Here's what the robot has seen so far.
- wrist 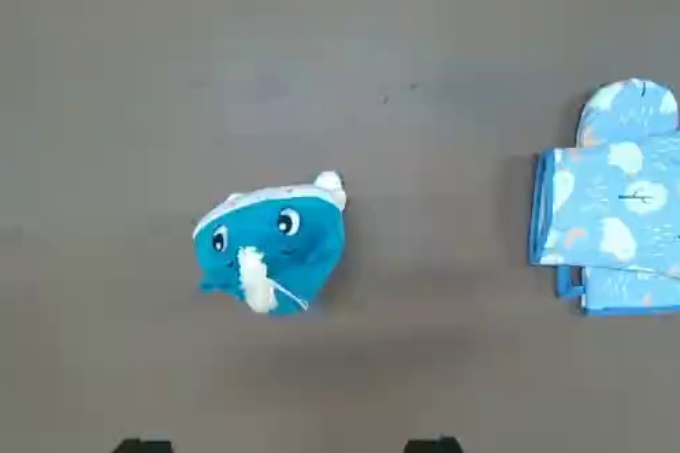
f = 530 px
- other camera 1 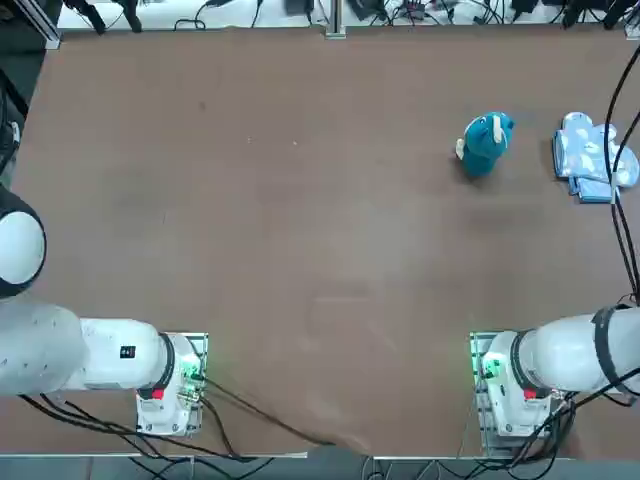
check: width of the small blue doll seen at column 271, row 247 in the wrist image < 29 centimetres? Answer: yes
